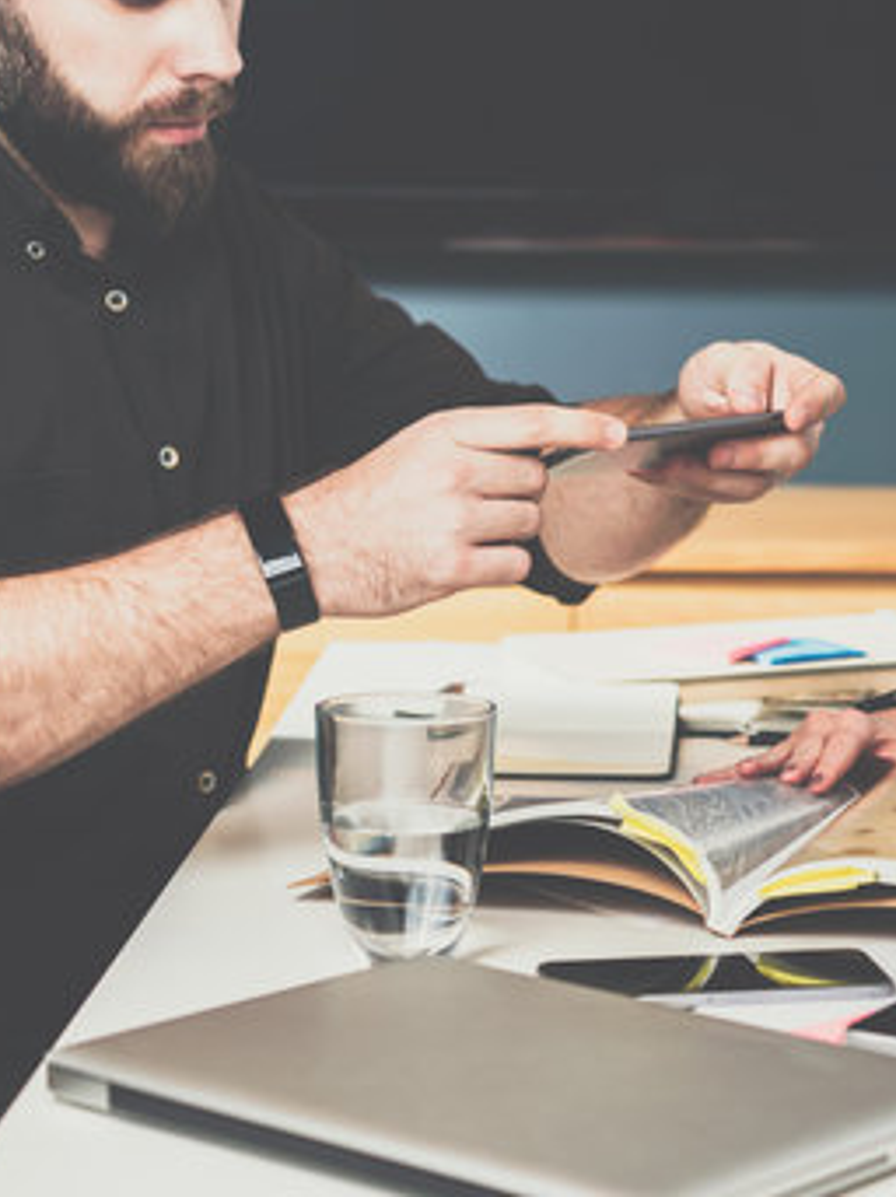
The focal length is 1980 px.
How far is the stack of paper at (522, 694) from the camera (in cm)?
145.5
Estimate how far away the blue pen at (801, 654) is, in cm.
157.3
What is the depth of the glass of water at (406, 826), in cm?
88.0
